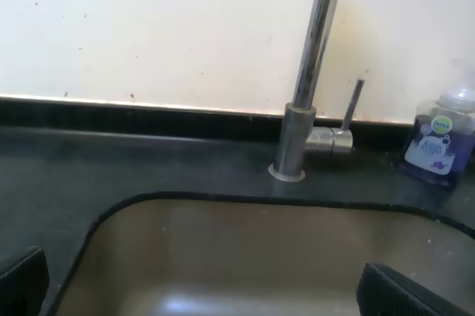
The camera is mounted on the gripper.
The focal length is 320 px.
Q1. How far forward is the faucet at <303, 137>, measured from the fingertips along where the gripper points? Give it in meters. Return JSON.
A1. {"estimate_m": 0.278}

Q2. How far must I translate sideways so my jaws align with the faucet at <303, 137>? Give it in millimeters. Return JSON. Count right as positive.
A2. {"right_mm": 113}

